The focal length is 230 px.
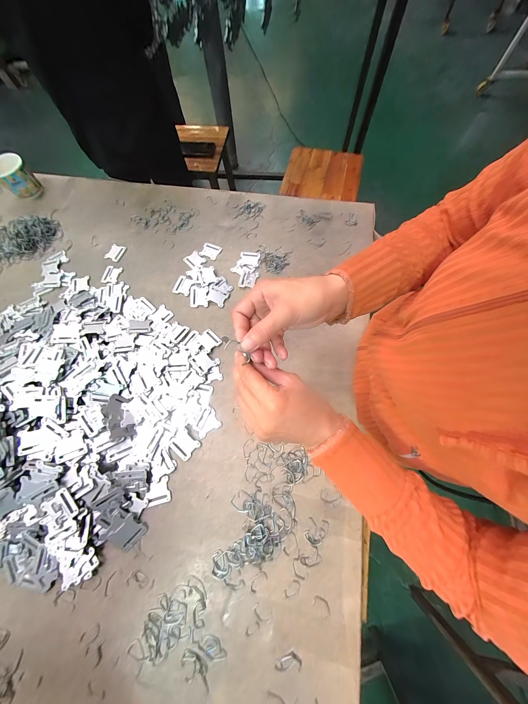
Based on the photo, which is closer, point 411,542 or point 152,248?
point 411,542

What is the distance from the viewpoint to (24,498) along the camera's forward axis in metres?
0.394

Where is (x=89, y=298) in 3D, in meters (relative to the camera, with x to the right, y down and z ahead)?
(-0.430, -0.131, 0.563)

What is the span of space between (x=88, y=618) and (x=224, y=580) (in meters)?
0.236

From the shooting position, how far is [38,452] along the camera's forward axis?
1.392 ft

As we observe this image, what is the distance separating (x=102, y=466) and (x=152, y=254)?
51.8 centimetres

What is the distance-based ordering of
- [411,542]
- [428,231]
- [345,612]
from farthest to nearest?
[345,612]
[428,231]
[411,542]

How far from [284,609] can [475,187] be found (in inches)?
24.78

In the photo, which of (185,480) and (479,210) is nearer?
(479,210)

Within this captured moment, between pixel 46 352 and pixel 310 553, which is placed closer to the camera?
pixel 310 553

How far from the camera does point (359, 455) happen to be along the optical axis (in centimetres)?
22.2

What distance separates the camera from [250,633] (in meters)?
0.362

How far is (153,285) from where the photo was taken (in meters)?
0.585

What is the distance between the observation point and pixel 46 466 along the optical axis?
1.353 feet

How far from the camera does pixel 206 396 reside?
482mm

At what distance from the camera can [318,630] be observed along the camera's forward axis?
35.9 centimetres

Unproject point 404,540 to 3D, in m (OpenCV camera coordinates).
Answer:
(0.130, 0.175, 0.212)

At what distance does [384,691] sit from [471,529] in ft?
5.133

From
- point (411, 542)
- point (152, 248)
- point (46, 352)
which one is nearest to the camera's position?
point (411, 542)

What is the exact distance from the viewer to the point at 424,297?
0.222m

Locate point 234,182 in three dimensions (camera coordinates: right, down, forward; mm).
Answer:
(-197, -1132, 1521)

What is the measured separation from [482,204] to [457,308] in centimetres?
13.3

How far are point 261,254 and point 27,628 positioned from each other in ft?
2.781
